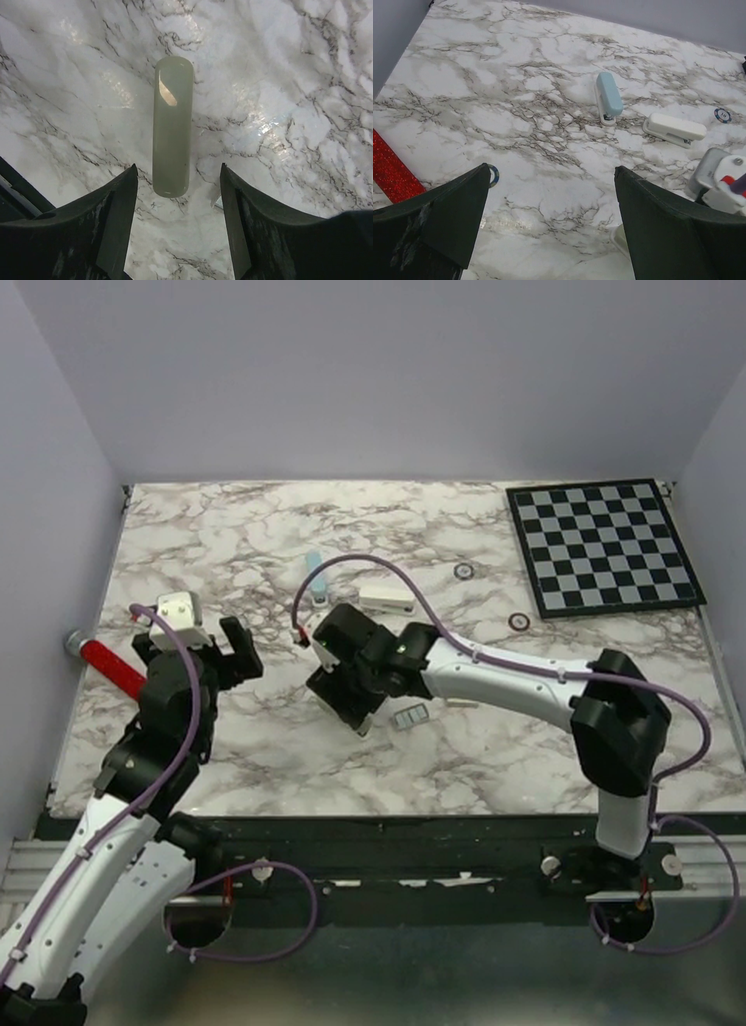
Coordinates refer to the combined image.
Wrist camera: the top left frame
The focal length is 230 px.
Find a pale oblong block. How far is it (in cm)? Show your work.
Pixel: (172, 125)
Edge pixels: (168, 198), (175, 56)
Apparent size = √((175 − 168)² + (198 − 56)²) = 142 px
Physical size ≈ 10.0 cm
Depth = focal length × physical size / apparent size = 230 × 10.0 / 142 = 16.2 cm
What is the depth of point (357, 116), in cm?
20.9
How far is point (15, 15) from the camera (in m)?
0.182
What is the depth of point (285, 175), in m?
0.228
